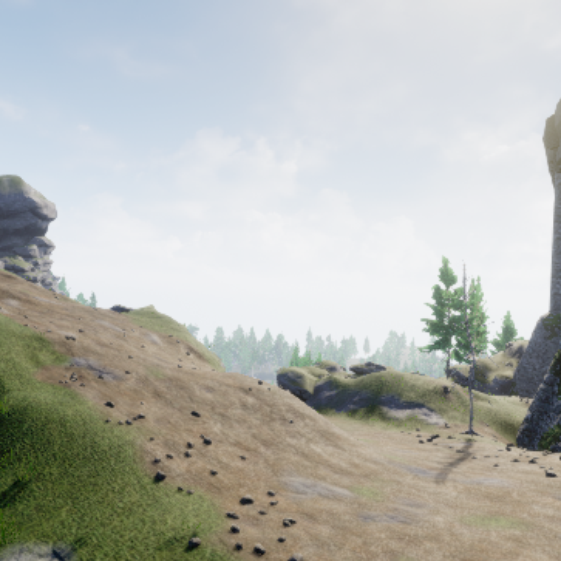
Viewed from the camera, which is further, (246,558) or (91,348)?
(91,348)

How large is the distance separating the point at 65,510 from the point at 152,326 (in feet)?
61.4

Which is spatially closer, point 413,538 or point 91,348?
point 413,538

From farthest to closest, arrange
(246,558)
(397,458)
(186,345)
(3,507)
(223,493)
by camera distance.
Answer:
(186,345) → (397,458) → (223,493) → (3,507) → (246,558)

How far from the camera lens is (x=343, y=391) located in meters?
35.7

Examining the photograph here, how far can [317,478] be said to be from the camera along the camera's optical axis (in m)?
15.1

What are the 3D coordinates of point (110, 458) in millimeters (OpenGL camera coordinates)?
(-4699, -4893, -12948)

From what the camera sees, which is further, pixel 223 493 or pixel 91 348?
pixel 91 348

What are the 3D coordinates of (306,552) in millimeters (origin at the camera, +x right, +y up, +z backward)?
(490, -5724, -10347)

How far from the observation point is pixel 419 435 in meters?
26.4

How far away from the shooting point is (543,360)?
4597cm

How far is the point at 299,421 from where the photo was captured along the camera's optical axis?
19246 mm

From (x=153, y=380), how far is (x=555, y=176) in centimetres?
4389

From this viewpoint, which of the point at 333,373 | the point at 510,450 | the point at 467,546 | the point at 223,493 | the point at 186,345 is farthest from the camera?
the point at 333,373

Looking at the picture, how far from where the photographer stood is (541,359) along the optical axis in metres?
46.1

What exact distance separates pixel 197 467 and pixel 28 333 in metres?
10.7

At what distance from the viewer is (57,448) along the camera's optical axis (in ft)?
42.2

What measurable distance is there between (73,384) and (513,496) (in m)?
14.6

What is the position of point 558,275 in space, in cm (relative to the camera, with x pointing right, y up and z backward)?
(2438, 26, -4743)

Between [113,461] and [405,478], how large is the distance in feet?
30.8

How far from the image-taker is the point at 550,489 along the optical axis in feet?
54.2

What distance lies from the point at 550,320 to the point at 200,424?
39.9 meters

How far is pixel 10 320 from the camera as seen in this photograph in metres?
20.9
